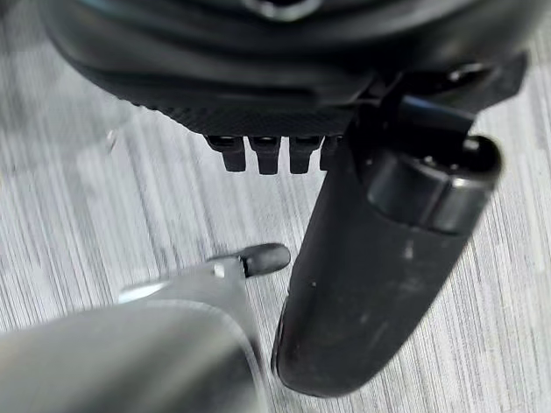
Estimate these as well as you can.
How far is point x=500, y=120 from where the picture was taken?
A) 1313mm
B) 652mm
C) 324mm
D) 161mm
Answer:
B
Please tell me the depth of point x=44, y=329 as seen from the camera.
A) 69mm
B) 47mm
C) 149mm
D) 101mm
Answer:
D
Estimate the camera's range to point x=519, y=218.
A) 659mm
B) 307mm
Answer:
A
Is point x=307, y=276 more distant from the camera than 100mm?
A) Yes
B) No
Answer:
B
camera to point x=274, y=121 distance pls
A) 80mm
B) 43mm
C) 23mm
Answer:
A
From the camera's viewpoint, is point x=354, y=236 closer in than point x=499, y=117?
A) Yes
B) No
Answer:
A
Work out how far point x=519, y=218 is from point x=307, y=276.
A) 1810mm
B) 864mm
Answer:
B
